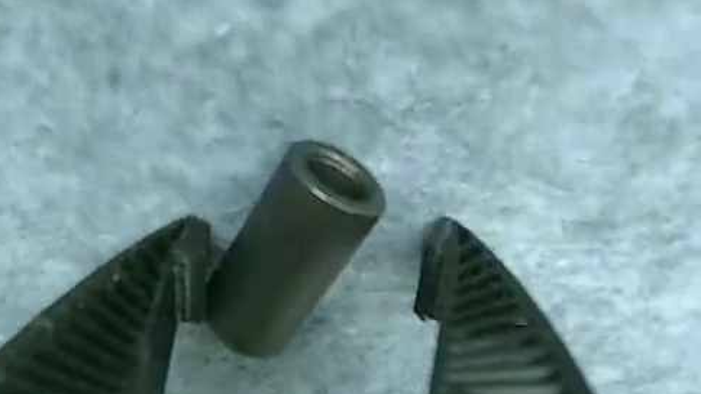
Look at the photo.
- Could a parallel gripper set to 37 millimetres close around the dark hollow sleeve?
(a) Yes
(b) No
- (a)
- Length of the dark hollow sleeve (longest side)?
(a) 13 millimetres
(b) 38 millimetres
(c) 22 millimetres
- (b)
- Where along the depth axis is the dark hollow sleeve, counting from the camera?
(a) 47 millimetres
(b) 22 millimetres
(c) 99 millimetres
- (c)
